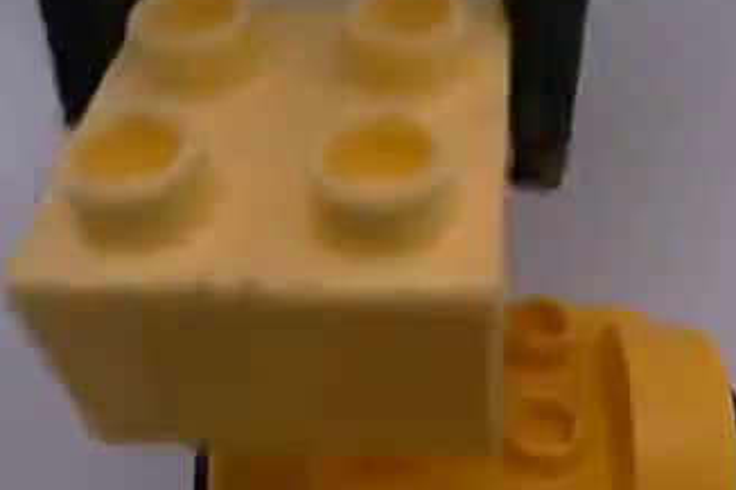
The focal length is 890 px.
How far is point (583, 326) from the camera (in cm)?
10.2
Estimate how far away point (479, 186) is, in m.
0.060
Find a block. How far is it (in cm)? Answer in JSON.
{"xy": [253, 267], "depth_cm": 5.7}
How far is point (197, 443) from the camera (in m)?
0.069
